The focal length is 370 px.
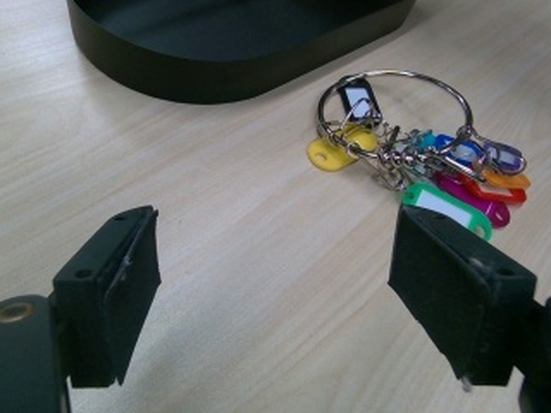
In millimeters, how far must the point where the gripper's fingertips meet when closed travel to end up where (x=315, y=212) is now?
78

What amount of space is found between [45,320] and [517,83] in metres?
0.355

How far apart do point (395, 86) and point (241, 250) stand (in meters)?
0.172

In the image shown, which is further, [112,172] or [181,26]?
[181,26]

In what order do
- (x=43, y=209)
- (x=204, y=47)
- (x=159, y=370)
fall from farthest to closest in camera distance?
(x=204, y=47) → (x=43, y=209) → (x=159, y=370)

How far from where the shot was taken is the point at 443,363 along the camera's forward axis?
0.529 feet

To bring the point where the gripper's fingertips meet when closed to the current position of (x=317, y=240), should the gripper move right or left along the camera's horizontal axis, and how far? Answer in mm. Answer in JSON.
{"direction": "right", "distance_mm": 20}

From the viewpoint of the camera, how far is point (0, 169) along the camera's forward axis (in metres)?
0.155

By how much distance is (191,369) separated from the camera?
0.440 ft

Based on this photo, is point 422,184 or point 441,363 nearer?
point 441,363

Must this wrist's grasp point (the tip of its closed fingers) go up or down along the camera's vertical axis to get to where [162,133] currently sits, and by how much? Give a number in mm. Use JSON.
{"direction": "up", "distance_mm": 45}

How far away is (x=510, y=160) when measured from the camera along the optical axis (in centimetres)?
21.9

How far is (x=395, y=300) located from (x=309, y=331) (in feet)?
0.146

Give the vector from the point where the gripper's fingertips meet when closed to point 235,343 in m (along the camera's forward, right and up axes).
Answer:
(0.030, -0.015, -0.047)

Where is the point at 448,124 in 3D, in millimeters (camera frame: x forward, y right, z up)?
(256, 112, 54)

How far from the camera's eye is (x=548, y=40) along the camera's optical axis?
36.6cm

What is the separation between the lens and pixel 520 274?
7.0 centimetres

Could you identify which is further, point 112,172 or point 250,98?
point 250,98

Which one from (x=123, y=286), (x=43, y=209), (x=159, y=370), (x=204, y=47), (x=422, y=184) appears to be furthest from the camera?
(x=204, y=47)

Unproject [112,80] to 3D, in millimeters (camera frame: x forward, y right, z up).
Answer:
(203, -92, 72)

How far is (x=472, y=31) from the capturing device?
0.341 meters

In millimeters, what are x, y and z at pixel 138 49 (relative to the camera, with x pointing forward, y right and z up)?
(181, -69, 80)

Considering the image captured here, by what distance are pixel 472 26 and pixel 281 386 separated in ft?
1.154

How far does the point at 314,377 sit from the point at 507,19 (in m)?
0.388

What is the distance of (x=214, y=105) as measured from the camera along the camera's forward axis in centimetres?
21.2

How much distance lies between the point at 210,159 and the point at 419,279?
0.416 feet

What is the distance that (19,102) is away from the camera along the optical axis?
0.178 m
